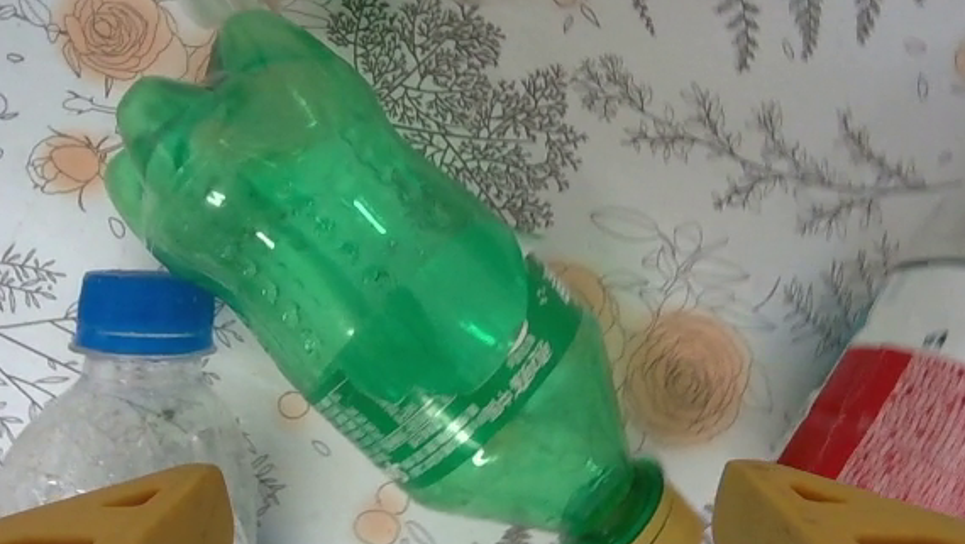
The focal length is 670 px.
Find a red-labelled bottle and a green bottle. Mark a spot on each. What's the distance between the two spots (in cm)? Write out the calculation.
Red-labelled bottle: pixel (918, 416), depth: about 14.1 cm
Green bottle: pixel (368, 307), depth: about 13.2 cm
Difference across the image: about 11.8 cm
Depth difference = 14.1 - 13.2 = 0.9 cm
Straight-line distance = sqrt(difference across the image^2 + depth difference^2) = sqrt(11.8^2 + 0.9^2) = 11.8 cm
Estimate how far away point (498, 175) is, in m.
0.191
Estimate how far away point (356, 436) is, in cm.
14.2
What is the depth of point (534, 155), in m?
0.191
